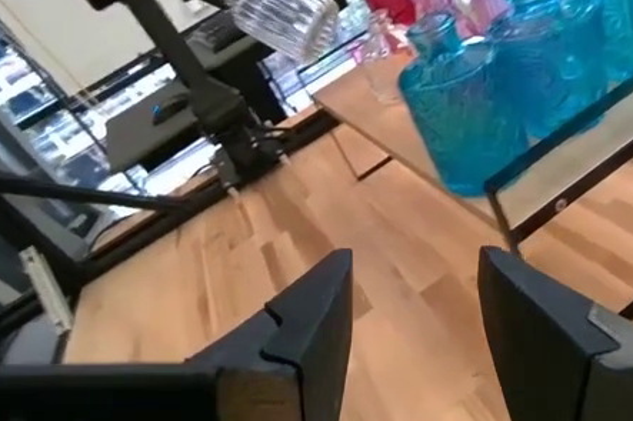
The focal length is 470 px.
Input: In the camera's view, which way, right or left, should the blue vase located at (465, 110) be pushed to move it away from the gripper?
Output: right
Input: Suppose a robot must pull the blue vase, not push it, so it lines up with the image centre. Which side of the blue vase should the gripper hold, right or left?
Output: left
